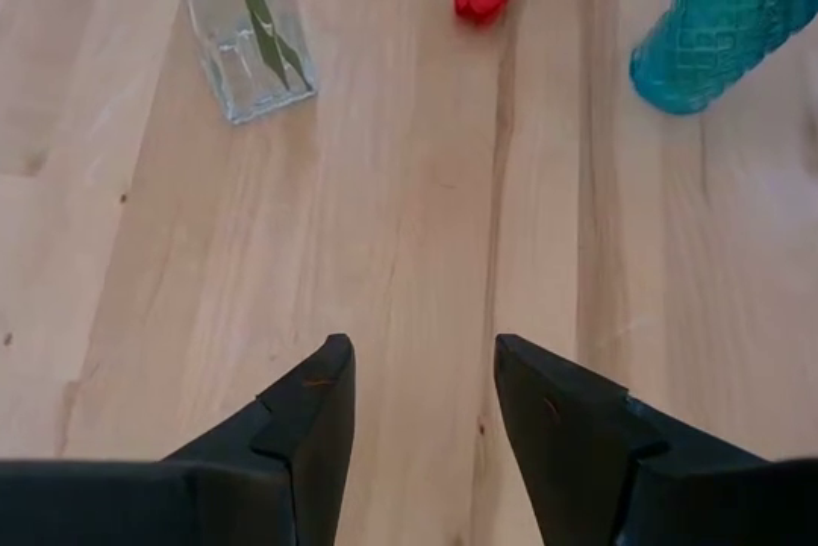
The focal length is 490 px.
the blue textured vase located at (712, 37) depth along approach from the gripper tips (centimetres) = 17.1
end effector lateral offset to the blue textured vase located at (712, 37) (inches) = right by 6.1
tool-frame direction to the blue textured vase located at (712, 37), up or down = up
